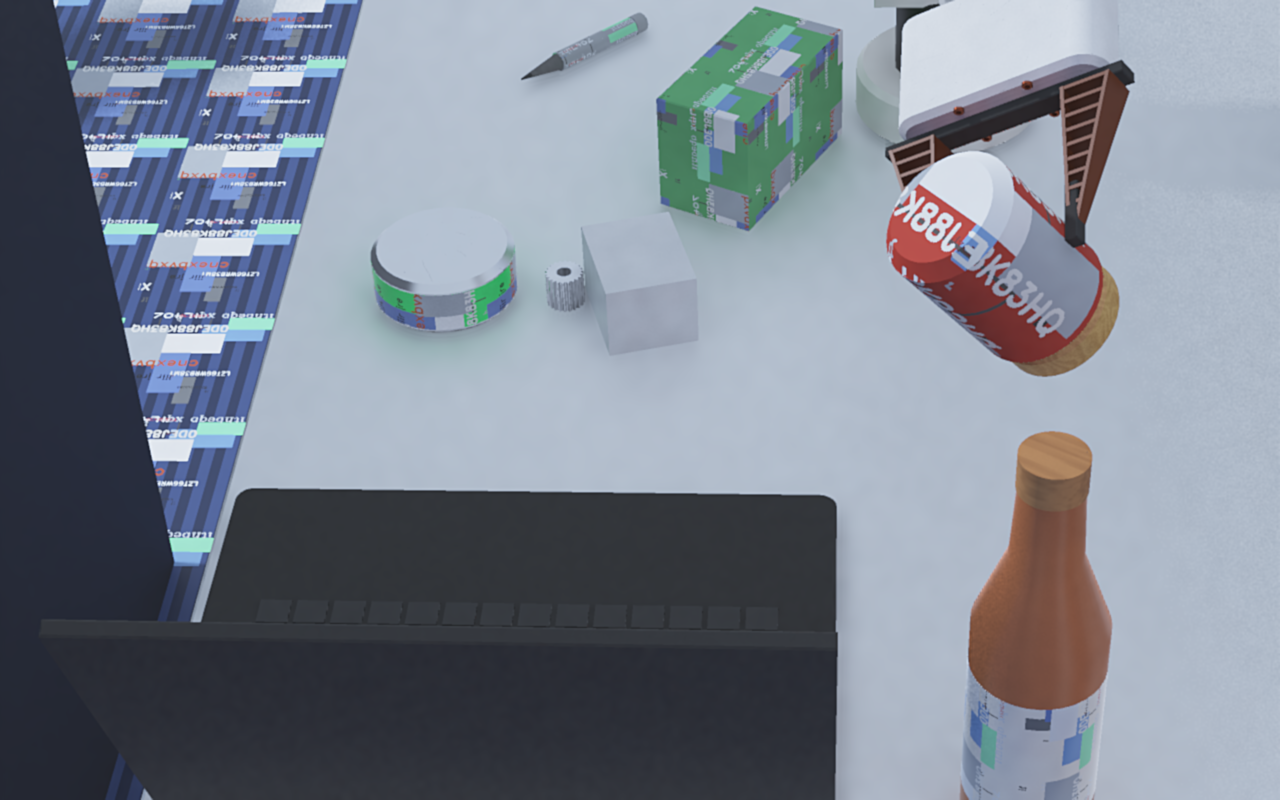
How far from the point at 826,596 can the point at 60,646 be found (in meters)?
0.411

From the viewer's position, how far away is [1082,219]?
103.1 cm

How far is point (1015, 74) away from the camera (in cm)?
107.2

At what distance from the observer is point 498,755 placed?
1.114 metres

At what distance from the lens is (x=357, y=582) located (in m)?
1.292

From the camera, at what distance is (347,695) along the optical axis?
1.057 m

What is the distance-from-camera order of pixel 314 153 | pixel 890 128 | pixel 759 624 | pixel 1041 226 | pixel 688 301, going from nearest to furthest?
1. pixel 1041 226
2. pixel 759 624
3. pixel 688 301
4. pixel 890 128
5. pixel 314 153

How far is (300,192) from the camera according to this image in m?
2.890

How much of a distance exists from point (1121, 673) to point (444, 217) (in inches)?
19.79

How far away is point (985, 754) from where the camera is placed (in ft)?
3.595

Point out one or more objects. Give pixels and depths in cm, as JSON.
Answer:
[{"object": "block", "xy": [640, 283], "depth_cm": 142.6}, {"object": "marker", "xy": [591, 45], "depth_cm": 169.1}]

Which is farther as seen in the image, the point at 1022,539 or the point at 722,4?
the point at 722,4

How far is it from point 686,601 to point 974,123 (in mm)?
311

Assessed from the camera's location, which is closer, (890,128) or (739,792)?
(739,792)

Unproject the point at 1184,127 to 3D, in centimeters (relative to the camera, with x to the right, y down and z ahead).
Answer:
(34.7, -17.3, 160.5)

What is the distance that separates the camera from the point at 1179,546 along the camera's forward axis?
1.305 meters

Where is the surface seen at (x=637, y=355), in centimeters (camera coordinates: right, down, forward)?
(-0.1, -2.6, 144.7)

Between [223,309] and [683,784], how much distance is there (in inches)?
65.97
